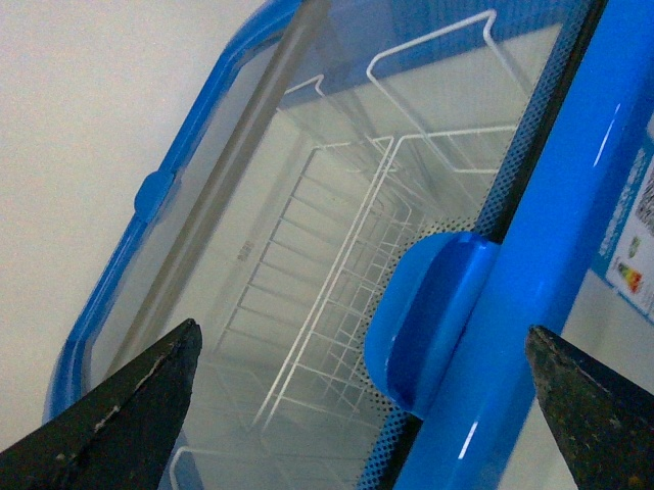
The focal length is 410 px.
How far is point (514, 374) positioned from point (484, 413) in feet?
0.057

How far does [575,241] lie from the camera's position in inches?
5.80

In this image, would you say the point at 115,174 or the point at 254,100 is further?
the point at 115,174

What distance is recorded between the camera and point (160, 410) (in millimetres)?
81

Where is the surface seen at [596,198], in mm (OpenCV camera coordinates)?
(100, -19, 150)

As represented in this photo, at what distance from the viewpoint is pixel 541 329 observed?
3.83 inches

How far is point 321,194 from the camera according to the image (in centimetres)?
70.1

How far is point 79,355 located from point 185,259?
11.99 inches

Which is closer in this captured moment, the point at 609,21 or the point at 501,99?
the point at 609,21

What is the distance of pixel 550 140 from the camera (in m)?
0.165

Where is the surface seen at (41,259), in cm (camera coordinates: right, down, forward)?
(-40.5, 1.3, 57.4)

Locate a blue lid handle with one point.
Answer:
[429, 316]

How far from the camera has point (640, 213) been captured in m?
0.175

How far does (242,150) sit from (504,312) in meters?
0.257

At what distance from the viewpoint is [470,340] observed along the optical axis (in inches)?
6.05

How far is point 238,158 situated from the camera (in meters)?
0.338

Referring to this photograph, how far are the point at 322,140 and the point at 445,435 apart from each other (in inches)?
21.94

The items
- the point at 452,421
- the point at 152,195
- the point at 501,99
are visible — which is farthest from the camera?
the point at 152,195
